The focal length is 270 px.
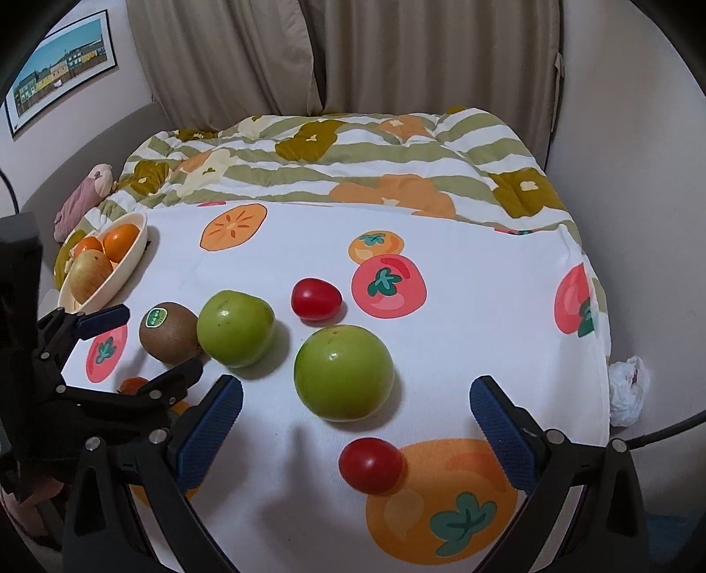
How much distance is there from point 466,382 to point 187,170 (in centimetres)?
116.4

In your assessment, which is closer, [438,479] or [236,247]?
[438,479]

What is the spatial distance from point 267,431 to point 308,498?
1.98 inches

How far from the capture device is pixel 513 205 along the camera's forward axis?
0.522m

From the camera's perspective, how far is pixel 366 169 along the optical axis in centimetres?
64.2

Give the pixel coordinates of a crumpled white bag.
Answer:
[626, 392]

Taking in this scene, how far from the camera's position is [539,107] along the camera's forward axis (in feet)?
2.328

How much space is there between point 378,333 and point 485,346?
0.076 metres

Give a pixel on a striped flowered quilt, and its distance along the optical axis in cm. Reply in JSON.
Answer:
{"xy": [353, 159], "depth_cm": 66.7}

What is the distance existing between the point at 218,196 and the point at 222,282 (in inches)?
24.85

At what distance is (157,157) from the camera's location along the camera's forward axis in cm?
91.5

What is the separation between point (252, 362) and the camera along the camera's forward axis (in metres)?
0.164

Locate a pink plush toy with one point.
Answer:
(84, 194)

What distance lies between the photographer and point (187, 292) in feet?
0.746

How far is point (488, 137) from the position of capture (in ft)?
2.185

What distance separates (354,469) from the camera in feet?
0.379

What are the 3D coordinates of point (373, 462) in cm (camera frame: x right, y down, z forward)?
(1.0, 7.8, 11.4)

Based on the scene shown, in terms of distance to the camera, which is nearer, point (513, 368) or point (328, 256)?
point (513, 368)

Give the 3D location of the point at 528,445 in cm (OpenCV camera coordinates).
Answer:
(5.4, 4.4, 6.2)

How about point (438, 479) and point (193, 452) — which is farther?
point (438, 479)
